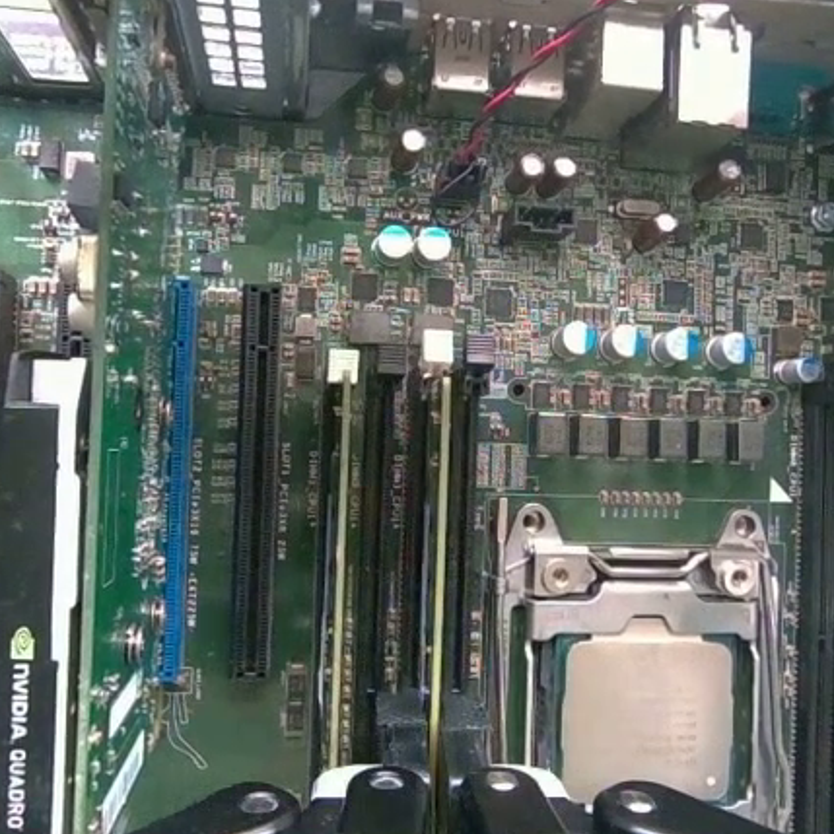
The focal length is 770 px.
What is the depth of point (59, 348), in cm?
17.4
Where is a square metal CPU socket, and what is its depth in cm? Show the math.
Pixel: (654, 679)
Edges: (562, 710), (733, 710)
Span in the image = 733 − 562 = 171 px
True span ≈ 4.3 cm
Distance = focal length × true span / span in the image = 770 × 4.3 / 171 = 19.4 cm
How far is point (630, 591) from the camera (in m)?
0.19
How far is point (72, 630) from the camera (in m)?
0.11
